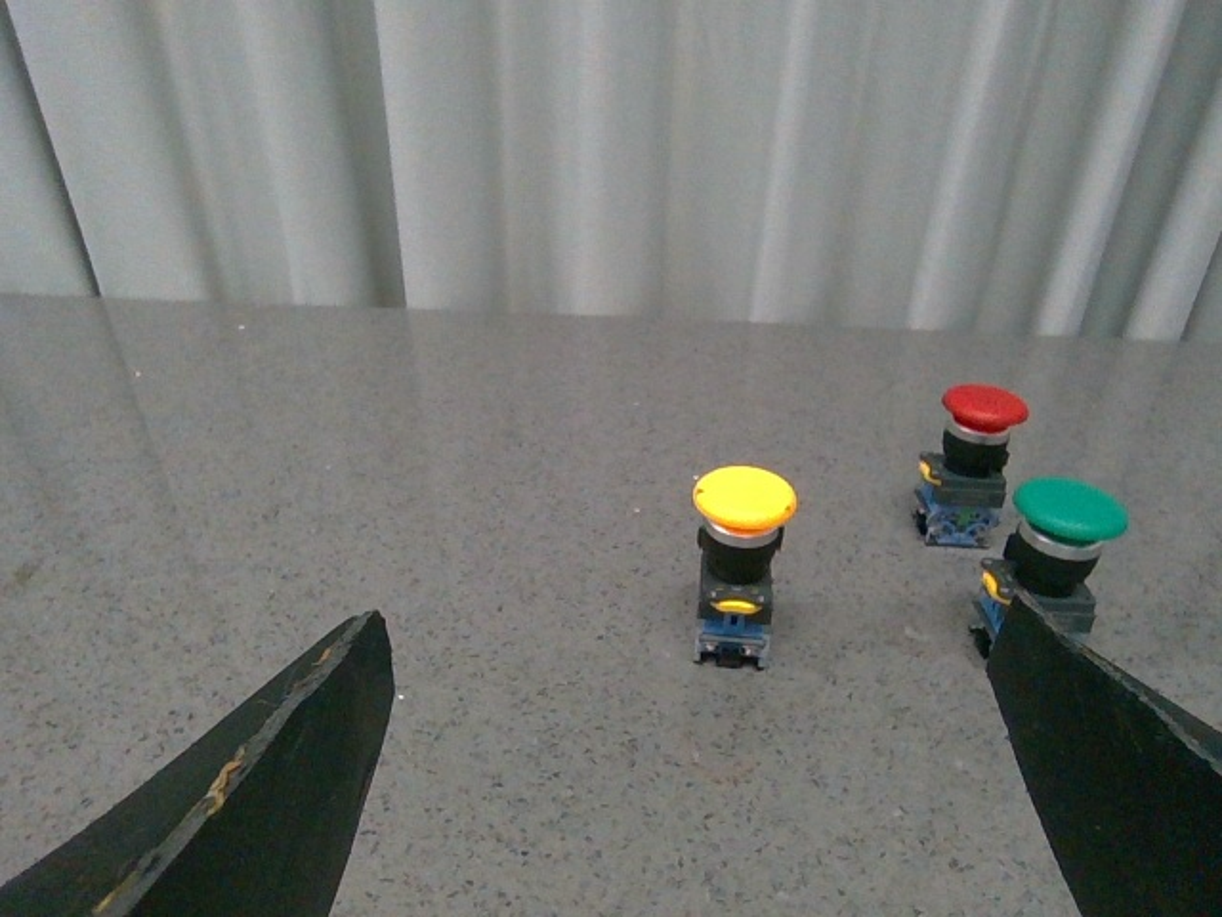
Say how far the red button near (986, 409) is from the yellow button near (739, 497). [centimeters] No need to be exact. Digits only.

15

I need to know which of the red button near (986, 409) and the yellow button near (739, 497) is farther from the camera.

red button

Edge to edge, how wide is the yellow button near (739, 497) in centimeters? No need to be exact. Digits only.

4

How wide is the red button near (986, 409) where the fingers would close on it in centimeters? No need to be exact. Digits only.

4

